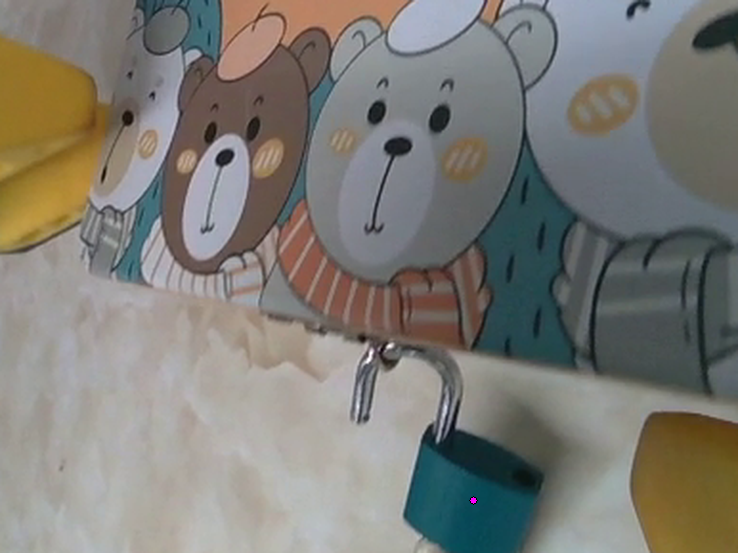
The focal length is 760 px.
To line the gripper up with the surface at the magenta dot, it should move 4.2 cm to the right and 5.2 cm down.
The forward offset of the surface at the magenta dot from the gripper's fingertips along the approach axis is 3.7 cm.
